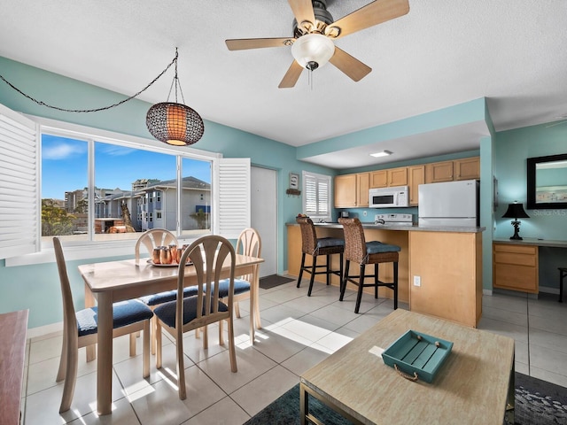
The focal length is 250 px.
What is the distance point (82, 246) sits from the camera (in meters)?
2.59

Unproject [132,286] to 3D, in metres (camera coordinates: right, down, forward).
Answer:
(-0.95, 0.46, 1.56)

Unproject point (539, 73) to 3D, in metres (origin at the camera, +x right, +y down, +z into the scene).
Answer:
(2.50, -1.35, 2.42)

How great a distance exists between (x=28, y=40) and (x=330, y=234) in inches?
156

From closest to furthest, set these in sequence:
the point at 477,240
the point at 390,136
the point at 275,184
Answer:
the point at 477,240
the point at 390,136
the point at 275,184

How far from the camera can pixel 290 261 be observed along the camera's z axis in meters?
4.71

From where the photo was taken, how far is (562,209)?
11.8ft

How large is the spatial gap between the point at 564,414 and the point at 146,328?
260cm

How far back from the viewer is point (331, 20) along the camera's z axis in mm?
1655

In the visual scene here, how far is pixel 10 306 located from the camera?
7.29ft

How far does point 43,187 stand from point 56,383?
1.85m

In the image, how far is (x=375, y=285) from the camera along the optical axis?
294cm

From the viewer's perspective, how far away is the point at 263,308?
3053 mm

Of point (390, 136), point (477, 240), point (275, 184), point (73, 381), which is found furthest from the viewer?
point (275, 184)

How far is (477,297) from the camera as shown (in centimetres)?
249

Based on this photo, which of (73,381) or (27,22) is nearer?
(73,381)

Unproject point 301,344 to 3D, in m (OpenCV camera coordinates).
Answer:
(0.16, 1.18, 2.21)

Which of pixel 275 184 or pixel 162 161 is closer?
pixel 162 161

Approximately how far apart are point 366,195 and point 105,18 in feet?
16.8

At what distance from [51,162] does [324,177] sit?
4.81m

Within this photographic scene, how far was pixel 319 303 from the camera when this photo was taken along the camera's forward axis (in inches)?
126

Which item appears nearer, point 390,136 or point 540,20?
point 540,20

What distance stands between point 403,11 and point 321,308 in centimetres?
283
